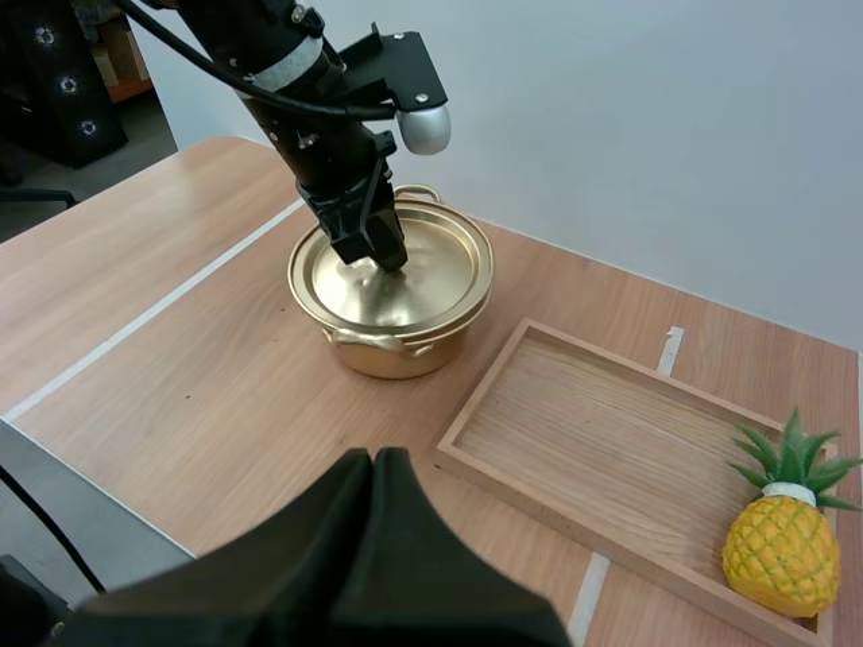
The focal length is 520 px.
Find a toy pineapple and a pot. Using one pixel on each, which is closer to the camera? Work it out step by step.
Toy pineapple: pixel (780, 537), depth ≈ 30.1 cm
Pot: pixel (391, 298), depth ≈ 41.6 cm
Compare the depths: 30.1 < 41.6
Closer to the camera: toy pineapple
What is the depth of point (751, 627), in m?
0.316
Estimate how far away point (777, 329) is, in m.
0.511
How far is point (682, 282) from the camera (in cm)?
54.1
